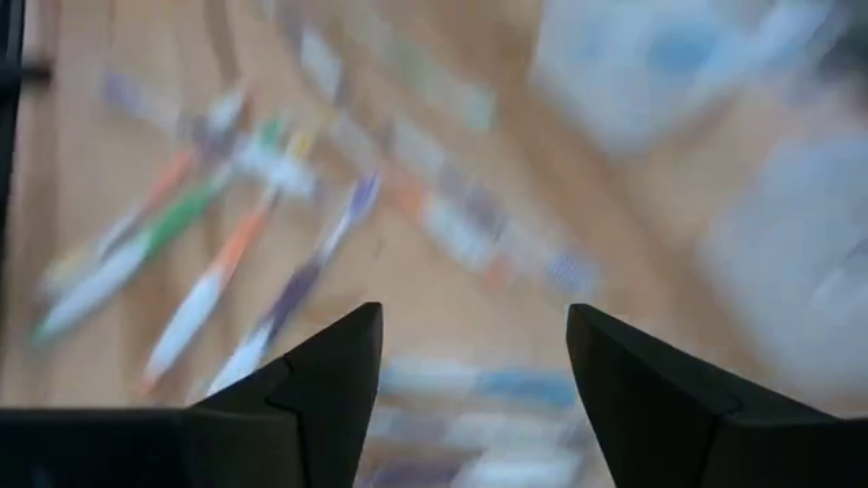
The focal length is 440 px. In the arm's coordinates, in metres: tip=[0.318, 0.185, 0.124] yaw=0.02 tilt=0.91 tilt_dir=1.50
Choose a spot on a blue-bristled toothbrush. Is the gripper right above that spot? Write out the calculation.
Blue-bristled toothbrush: pixel (242, 363)
Where the gripper would land: (425, 421)
Offset right in the picture: about -0.095 m
Offset up in the picture: about 0.024 m
Picture right, in the arm's axes = (cos(yaw), sin(yaw)) = (cos(0.02), sin(0.02)) = (1.000, 0.020)
Picture up, in the arm's axes = (-sin(yaw), cos(yaw)) = (-0.020, 1.000)
Move = offset right * picture right + offset up * picture up = -0.095 * (1.000, 0.020) + 0.024 * (-0.020, 1.000) = (-0.095, 0.022) m
New position = tip + move = (0.318, 0.185) + (-0.095, 0.022) = (0.223, 0.207) m
Distance to move = sqrt((-0.095)^2 + 0.022^2) = 0.098 m
Lined up (within 0.02 m)? 0.098 >= 0.02, so no
